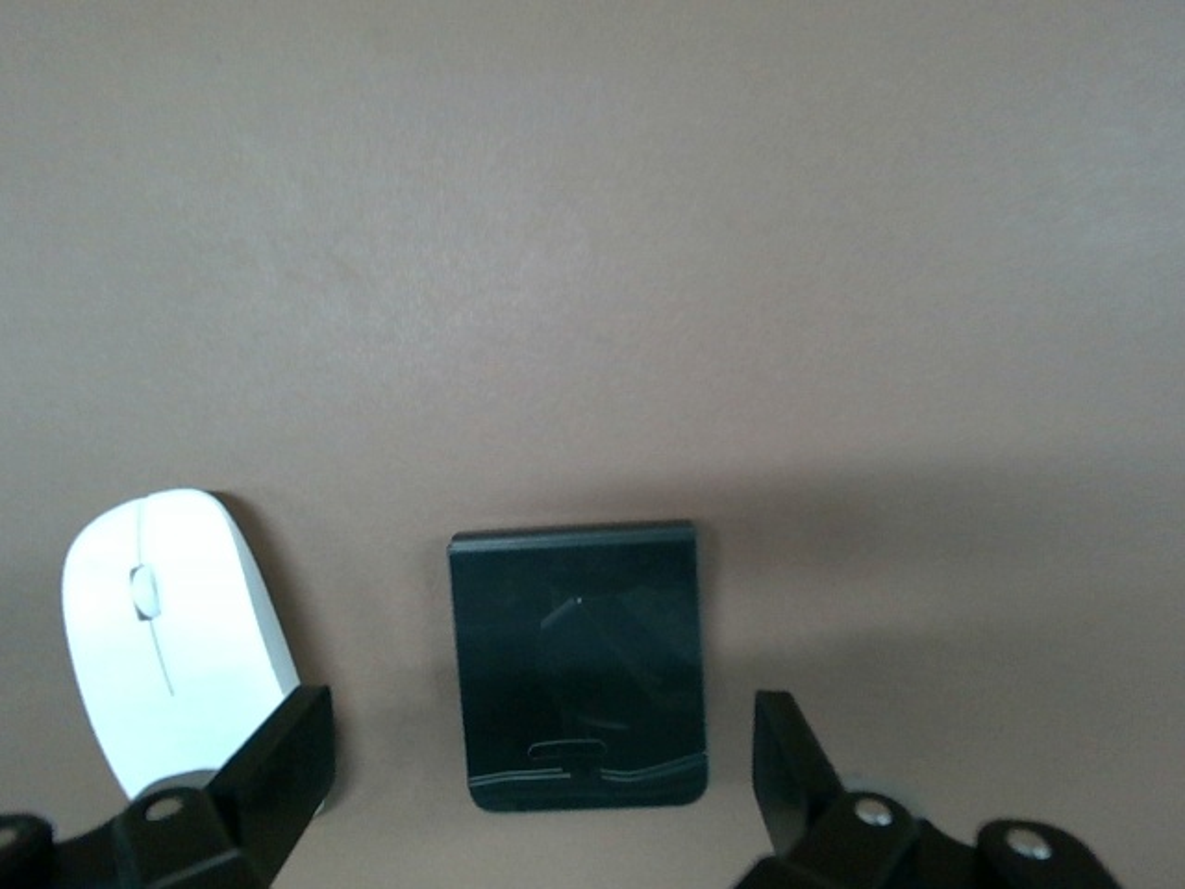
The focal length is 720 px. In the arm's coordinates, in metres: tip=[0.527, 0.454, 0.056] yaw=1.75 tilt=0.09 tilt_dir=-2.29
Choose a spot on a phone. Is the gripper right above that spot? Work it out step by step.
Phone: pixel (578, 667)
Spot straight below the gripper: (567, 646)
Offset right in the picture ≈ 0.004 m
Offset up in the picture ≈ -0.007 m
Picture right, in the arm's axes = (cos(yaw), sin(yaw)) = (cos(1.75), sin(1.75)) = (-0.178, 0.984)
Picture up, in the arm's axes = (-sin(yaw), cos(yaw)) = (-0.984, -0.178)
Move = offset right * picture right + offset up * picture up = 0.004 * (-0.178, 0.984) + (-0.007) * (-0.984, -0.178) = (0.006, 0.005) m
Goal = tip + move = (0.527, 0.454) + (0.006, 0.005) = (0.533, 0.459) m
Distance to move = sqrt(0.006^2 + 0.005^2) = 0.008 m
Lined up (within 0.02 m)? 0.008 < 0.02, so yes
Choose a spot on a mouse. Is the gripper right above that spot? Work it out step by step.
Mouse: pixel (176, 639)
Spot straight below the gripper: (567, 646)
Offset right in the picture ≈ -0.109 m
Offset up in the picture ≈ 0.004 m
Picture right, in the arm's axes = (cos(yaw), sin(yaw)) = (cos(1.75), sin(1.75)) = (-0.178, 0.984)
Picture up, in the arm's axes = (-sin(yaw), cos(yaw)) = (-0.984, -0.178)
Move = offset right * picture right + offset up * picture up = -0.109 * (-0.178, 0.984) + 0.004 * (-0.984, -0.178) = (0.015, -0.108) m
Goal = tip + move = (0.527, 0.454) + (0.015, -0.108) = (0.542, 0.346) m
Distance to move = sqrt(0.015^2 + (-0.108)^2) = 0.109 m
Lined up (within 0.02 m)? 0.109 >= 0.02, so no
